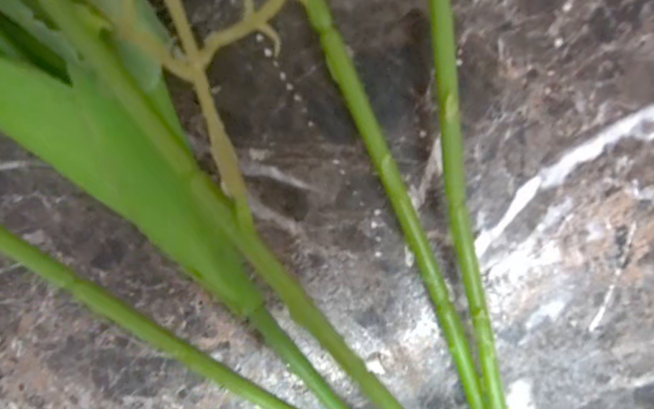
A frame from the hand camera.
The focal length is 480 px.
1. Along the viewing direction, how far away is the surface at (x=627, y=193) in cm? Tell me briefly.
Looking through the camera, the surface at (x=627, y=193) is about 12.8 centimetres away.
2. What depth does the camera see the surface at (x=585, y=367) at in cm? Tell me briefly.
The range from the camera to the surface at (x=585, y=367) is 13.7 centimetres.
3. Tell me the distance between the surface at (x=627, y=193) and the surface at (x=585, y=367). Use cm. Tell me briefly.
The distance of the surface at (x=627, y=193) from the surface at (x=585, y=367) is about 4.9 centimetres.
4. Give me the range from the camera to the surface at (x=496, y=165). Use cm. Tell me briefly.
Relative to the camera, the surface at (x=496, y=165) sits at a depth of 12.7 centimetres.
5. What's the camera depth reading for the surface at (x=312, y=196) in cm? Tell me briefly.
The range from the camera to the surface at (x=312, y=196) is 12.8 centimetres.
6. Distance from the surface at (x=442, y=200) to the surface at (x=536, y=199) in cm? Tell me briefly.
The 3D distance between the surface at (x=536, y=199) and the surface at (x=442, y=200) comes to 2.5 centimetres.
